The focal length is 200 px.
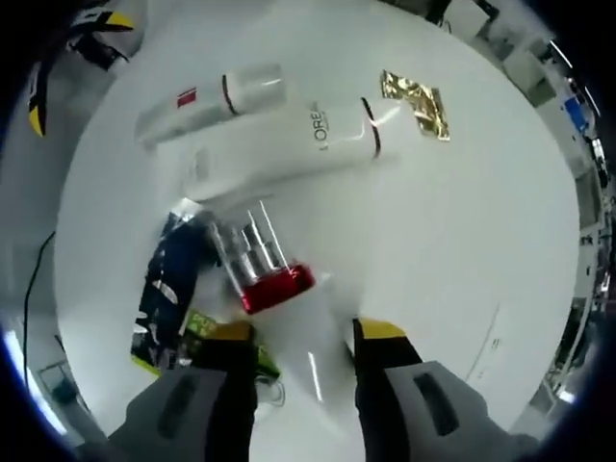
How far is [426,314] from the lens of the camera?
12.8 centimetres

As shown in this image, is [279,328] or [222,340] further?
[279,328]

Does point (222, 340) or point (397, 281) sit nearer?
point (222, 340)

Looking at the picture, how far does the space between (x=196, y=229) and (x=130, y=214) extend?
3.14 inches

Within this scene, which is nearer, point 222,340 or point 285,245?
point 222,340

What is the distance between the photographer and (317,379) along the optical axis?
0.405 feet

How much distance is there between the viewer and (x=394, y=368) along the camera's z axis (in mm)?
61

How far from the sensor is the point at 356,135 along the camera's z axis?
0.346ft

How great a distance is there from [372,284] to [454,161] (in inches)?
5.14

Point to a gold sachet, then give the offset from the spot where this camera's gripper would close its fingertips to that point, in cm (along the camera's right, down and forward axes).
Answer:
[416, 100], offset (9.1, -17.5, 1.0)

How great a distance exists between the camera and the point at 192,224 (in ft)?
0.41

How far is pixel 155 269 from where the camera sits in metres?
0.12

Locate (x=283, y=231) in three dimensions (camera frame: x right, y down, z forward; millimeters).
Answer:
(-14, 0, 130)

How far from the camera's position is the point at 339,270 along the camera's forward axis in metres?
0.13

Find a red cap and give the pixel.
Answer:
[274, 287]

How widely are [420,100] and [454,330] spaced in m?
0.21

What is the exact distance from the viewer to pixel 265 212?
13.1cm

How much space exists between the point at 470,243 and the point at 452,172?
6.2 cm

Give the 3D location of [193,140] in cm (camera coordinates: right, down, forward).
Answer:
(-7.8, -6.4, 11.8)
